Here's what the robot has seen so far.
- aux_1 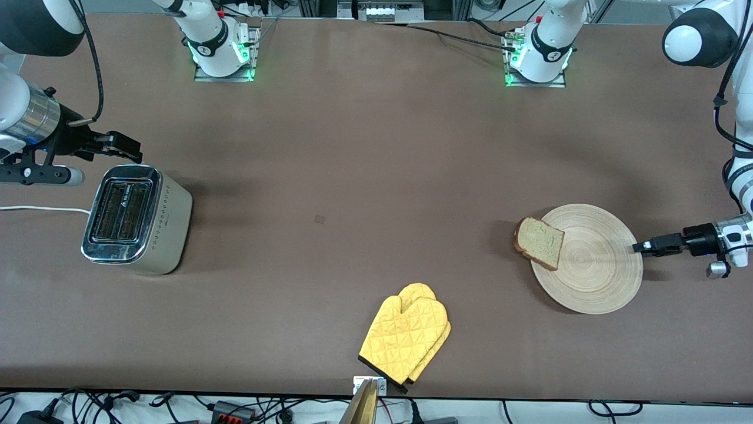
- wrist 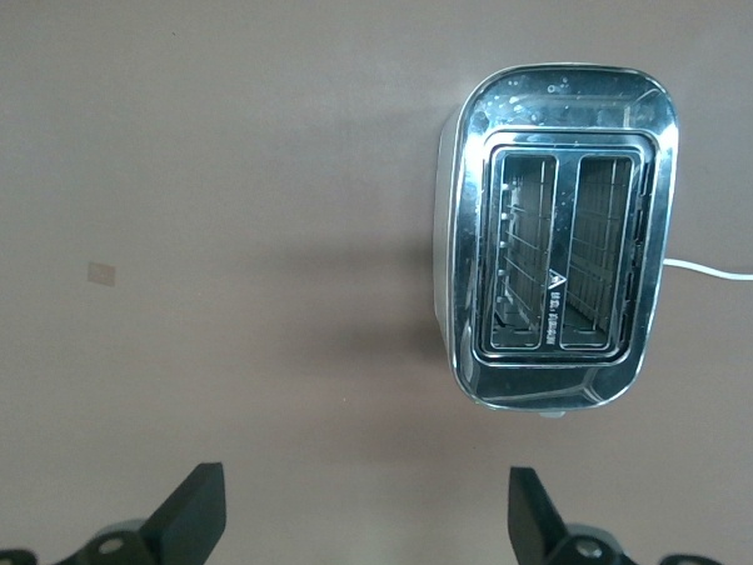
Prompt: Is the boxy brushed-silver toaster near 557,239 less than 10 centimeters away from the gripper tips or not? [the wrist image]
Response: No

